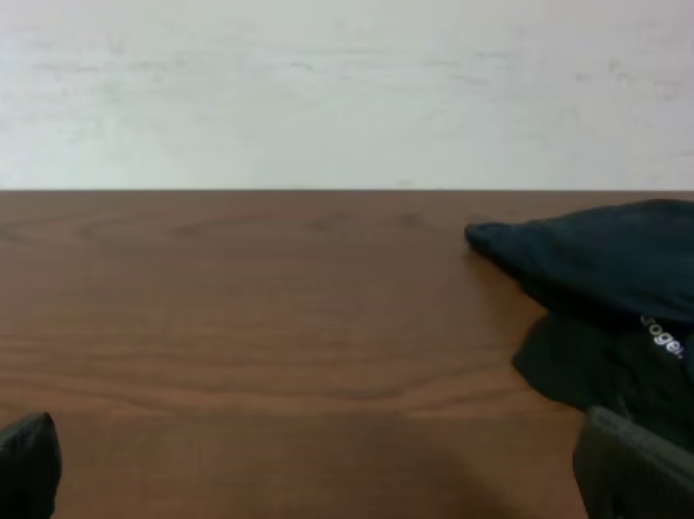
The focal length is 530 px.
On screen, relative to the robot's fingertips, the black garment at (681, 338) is higher.
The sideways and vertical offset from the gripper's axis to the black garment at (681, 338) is 23 cm to the right and 11 cm down.
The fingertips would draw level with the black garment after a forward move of 21 cm.
